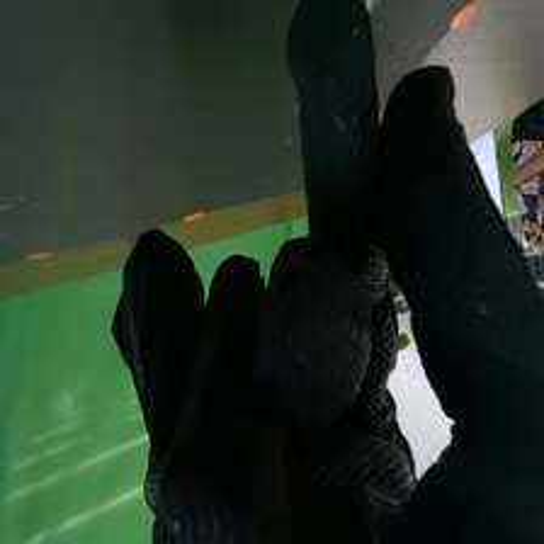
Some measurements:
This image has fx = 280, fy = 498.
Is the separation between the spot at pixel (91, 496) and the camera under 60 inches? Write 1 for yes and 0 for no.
1
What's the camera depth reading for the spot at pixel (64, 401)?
The estimated depth of the spot at pixel (64, 401) from the camera is 44 inches.
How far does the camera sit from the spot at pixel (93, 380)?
The distance from the camera to the spot at pixel (93, 380) is 45 inches.
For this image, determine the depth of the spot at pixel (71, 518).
From the lens, the spot at pixel (71, 518) is about 43 inches away.
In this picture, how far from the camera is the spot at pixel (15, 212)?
The spot at pixel (15, 212) is at a depth of 7 inches.
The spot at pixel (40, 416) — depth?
The estimated depth of the spot at pixel (40, 416) from the camera is 43 inches.
